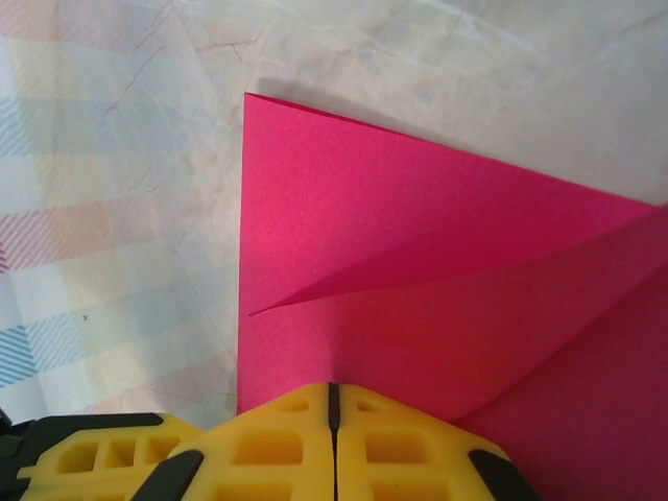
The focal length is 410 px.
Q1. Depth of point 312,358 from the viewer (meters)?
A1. Approximately 0.098 m.

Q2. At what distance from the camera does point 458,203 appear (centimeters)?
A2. Approximately 6.2 cm.

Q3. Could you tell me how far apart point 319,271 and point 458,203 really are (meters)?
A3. Approximately 0.036 m.

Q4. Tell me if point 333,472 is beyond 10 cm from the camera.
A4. No.

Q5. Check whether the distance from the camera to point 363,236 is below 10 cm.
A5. Yes.

